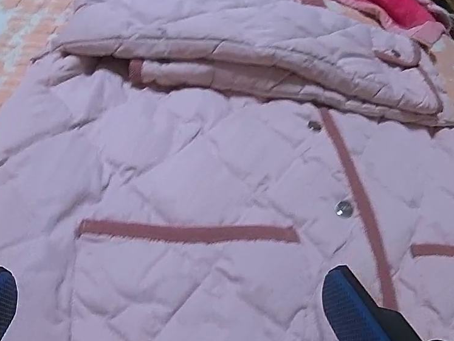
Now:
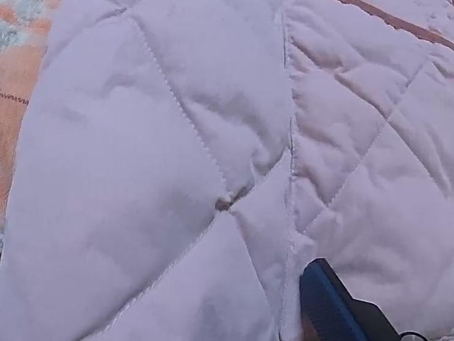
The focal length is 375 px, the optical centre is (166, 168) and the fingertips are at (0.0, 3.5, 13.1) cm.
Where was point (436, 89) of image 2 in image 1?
[204, 305]
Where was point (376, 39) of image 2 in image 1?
[144, 280]
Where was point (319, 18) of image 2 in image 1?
[98, 271]
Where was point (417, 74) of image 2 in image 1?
[189, 296]
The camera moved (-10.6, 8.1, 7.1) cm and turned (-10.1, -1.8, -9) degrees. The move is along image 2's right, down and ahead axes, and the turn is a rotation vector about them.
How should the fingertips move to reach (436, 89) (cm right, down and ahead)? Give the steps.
In image 1: (204, 305)
Lens distortion: too large to triangulate
Estimated depth ≈ 14.2 cm
Right of the camera ≈ 12.8 cm
Down from the camera ≈ -3.8 cm
Offset = (right, down, depth) − fingertips = (12.8, -3.8, 14.2) − (0.0, 3.5, 13.1) = (12.8, -7.3, 1.1) cm
Between the fingers? no
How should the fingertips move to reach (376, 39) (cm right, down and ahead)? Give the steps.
In image 1: (144, 280)
Lens distortion: too large to triangulate
Estimated depth ≈ 14.8 cm
Right of the camera ≈ 9.8 cm
Down from the camera ≈ -6.0 cm
Offset = (right, down, depth) − fingertips = (9.8, -6.0, 14.8) − (0.0, 3.5, 13.1) = (9.8, -9.5, 1.7) cm
Between the fingers? no
